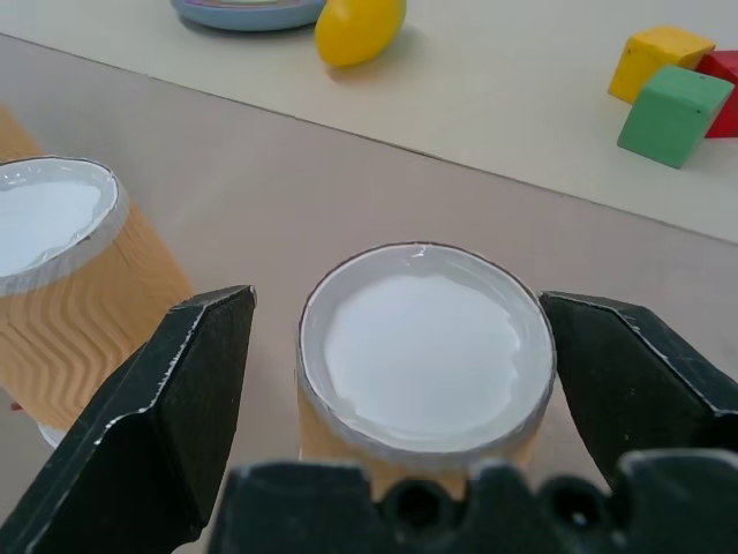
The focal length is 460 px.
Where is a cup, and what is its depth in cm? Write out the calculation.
Position in the image: (427, 354)
Endpoints: (298, 370), (554, 370)
Apparent span = 554 − 298 = 256 px
Real span ≈ 4.5 cm
Depth = focal length × real span / apparent span = 460 × 4.5 / 256 = 8.1 cm
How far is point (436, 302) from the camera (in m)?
0.094
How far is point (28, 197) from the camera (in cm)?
13.0
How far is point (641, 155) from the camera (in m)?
0.286
